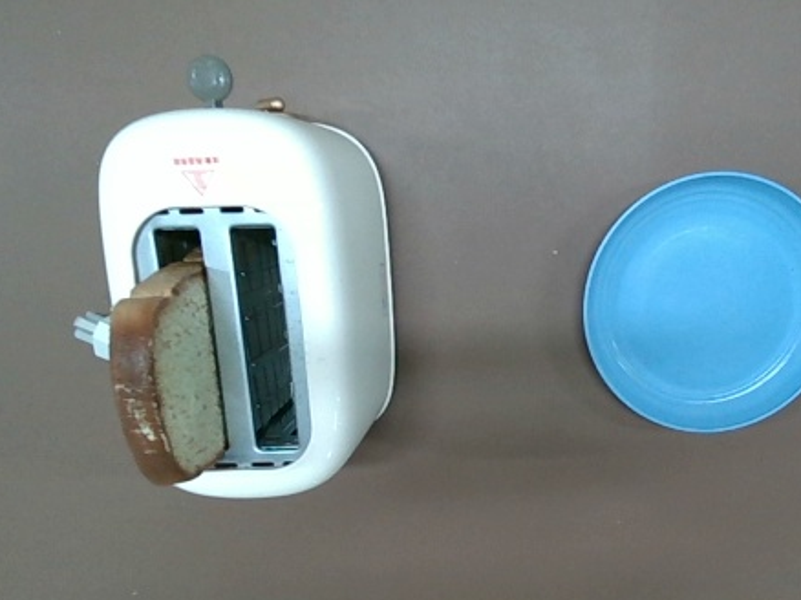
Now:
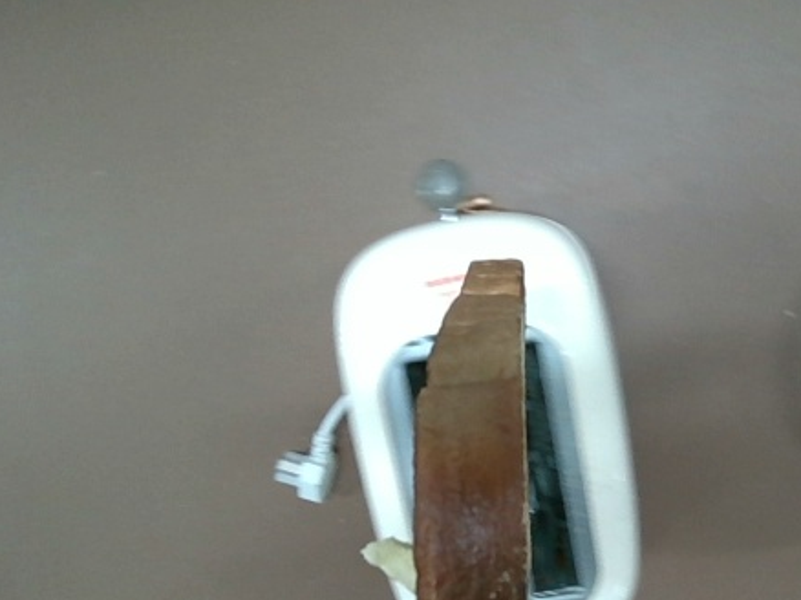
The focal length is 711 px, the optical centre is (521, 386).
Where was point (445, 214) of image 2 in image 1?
[210, 105]
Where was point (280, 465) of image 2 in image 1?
[78, 322]
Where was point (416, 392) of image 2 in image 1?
[164, 257]
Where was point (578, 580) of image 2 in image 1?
[298, 441]
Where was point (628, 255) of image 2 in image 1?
[418, 177]
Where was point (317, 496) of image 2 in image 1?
[109, 355]
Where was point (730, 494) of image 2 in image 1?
[488, 404]
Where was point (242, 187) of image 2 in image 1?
[61, 52]
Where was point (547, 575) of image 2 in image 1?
[272, 433]
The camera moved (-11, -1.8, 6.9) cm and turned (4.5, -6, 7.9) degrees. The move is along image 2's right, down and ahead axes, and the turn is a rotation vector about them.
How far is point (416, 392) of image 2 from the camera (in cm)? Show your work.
Same point in image 1: (164, 257)
Lens distortion: small
Without the rotation = (164, 257) rotated by (-4.5, 6, -7.9) degrees = (246, 361)
Parallax in x = 246 - 416 = -170 px
Pixels from centre = 246 - 521 = -275 px
Depth = (focal length × move right - pixels from centre × move ahead) / parallax = (711 × (-11) - (-275) × 6.9) / (-170) = (-7821 - (-1897.5)) / (-170) = -5923.5 / (-170) = 34.8 cm
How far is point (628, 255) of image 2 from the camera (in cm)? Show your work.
Same point in image 1: (418, 177)
Lens distortion: small
Without the rotation = (418, 177) rotated by (-4.5, 6, -7.9) degrees = (471, 249)
Parallax in x = 471 - 628 = -157 px
Pixels from centre = 471 - 521 = -50 px
Depth = (focal length × move right - pixels from centre × move ahead) / parallax = (711 × (-11) - (-50) × 6.9) / (-157) = (-7821 - (-345)) / (-157) = -7476 / (-157) = 47.6 cm
